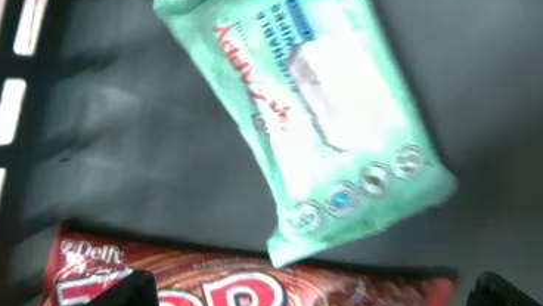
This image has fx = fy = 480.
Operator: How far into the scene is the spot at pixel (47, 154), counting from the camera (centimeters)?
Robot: It's 20.9 cm away.
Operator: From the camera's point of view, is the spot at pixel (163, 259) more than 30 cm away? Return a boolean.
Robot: False
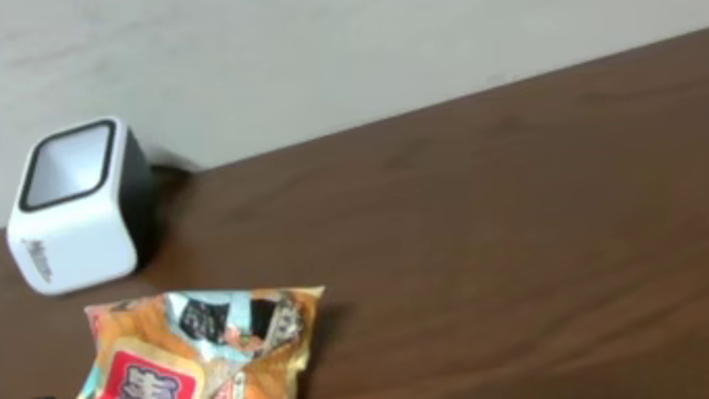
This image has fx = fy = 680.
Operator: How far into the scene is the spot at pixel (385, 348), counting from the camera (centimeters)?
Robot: It's 35.2 cm away.
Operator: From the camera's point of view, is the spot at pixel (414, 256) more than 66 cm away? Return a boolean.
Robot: False
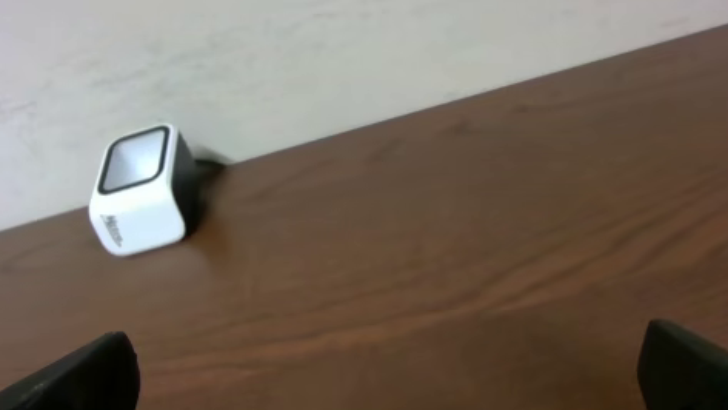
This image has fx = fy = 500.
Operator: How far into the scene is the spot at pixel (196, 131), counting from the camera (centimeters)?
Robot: It's 60.1 cm away.
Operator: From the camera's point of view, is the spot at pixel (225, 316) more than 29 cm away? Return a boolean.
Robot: True
